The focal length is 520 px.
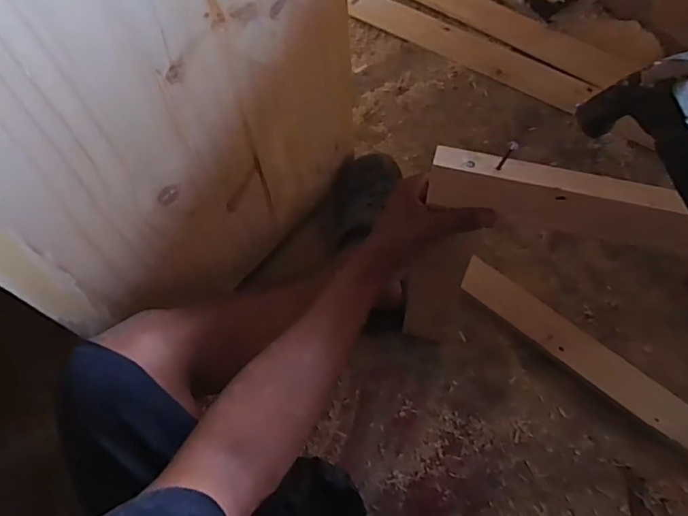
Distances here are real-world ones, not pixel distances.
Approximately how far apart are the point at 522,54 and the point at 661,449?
0.724 m

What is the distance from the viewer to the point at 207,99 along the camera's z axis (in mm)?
538

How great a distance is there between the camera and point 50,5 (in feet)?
1.180

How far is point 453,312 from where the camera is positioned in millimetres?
809

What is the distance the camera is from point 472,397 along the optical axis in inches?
30.51

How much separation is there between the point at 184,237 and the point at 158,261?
0.139 ft

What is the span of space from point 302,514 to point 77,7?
57.6 centimetres

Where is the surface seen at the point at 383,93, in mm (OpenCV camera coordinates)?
(78, -328, 1043)

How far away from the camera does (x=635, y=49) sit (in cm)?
100.7

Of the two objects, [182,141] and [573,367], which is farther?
[573,367]

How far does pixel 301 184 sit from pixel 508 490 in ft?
1.717

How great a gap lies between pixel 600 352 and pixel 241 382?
55.6 centimetres

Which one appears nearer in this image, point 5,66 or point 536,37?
point 5,66

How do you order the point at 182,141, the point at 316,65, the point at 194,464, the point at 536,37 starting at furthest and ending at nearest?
1. the point at 536,37
2. the point at 316,65
3. the point at 182,141
4. the point at 194,464

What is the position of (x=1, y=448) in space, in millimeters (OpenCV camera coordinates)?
(-502, 279, 760)

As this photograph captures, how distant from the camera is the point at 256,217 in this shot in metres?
0.742

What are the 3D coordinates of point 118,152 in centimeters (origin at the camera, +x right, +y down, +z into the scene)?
(-20.8, -9.7, 48.0)

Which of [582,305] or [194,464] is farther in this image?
[582,305]

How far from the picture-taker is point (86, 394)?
1.521 ft

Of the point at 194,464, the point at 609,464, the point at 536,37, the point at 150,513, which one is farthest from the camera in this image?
the point at 536,37

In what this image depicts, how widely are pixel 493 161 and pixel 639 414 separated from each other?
19.71 inches

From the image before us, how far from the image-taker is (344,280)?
51.9 centimetres

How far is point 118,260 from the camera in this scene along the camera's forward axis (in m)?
0.572
